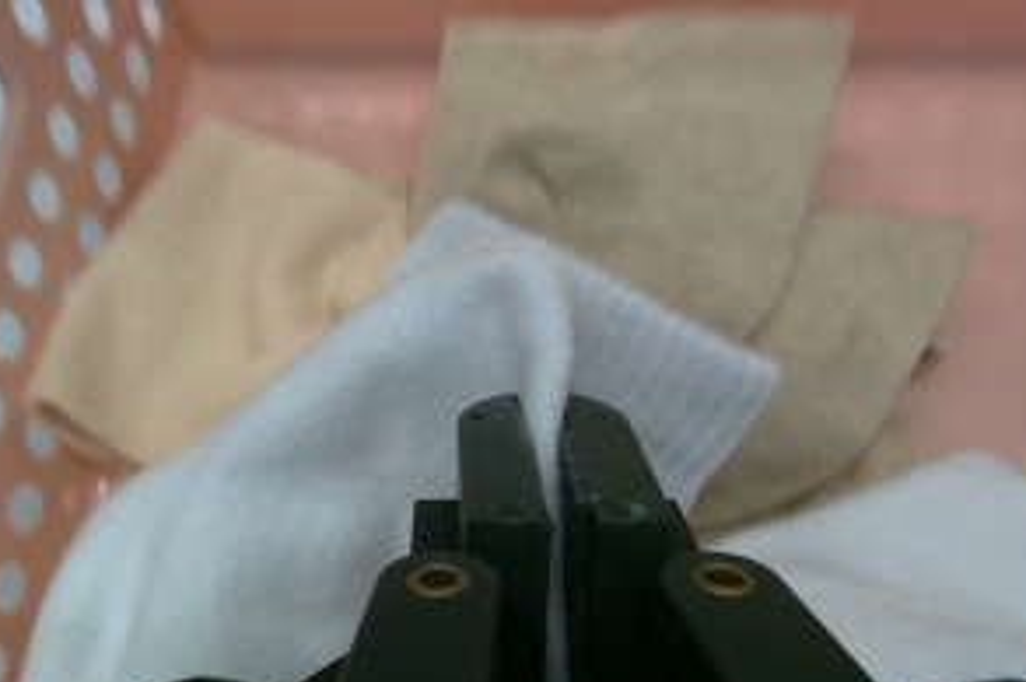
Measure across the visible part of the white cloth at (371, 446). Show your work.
Actual size ≈ 10.9 cm
Endpoints: (43, 602), (663, 308)
Apparent size = √((663 - 43)² + (602 - 308)²) = 686 px
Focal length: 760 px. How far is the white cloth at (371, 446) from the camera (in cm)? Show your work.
Distance = focal length × actual size / apparent size = 760 × 10.9 / 686 = 12.1 cm
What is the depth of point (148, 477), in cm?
13.1
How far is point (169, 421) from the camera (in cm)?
15.5
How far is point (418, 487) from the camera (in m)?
0.118
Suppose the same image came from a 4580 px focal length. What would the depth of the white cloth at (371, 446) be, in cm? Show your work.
Distance = focal length × actual size / apparent size = 4580 × 10.9 / 686 = 72.8 cm
